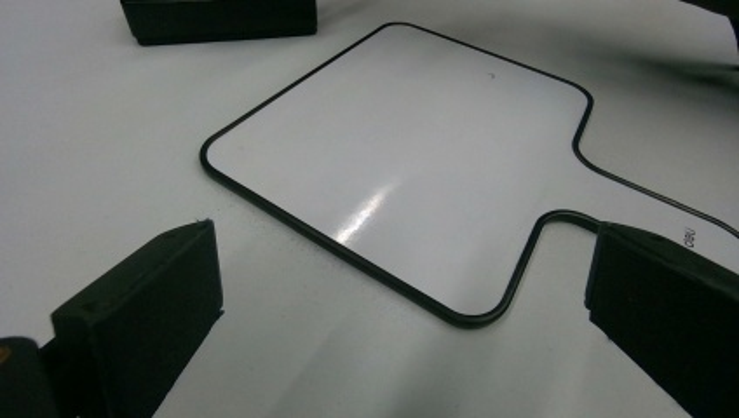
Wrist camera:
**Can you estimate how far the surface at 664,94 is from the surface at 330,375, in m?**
~0.297 m

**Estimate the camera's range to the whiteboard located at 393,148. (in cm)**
~20.4 cm

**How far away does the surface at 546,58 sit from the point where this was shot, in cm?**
~28.7 cm

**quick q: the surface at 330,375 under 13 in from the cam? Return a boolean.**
True

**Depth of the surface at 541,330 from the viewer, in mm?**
~148 mm

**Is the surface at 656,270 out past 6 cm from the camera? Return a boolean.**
True

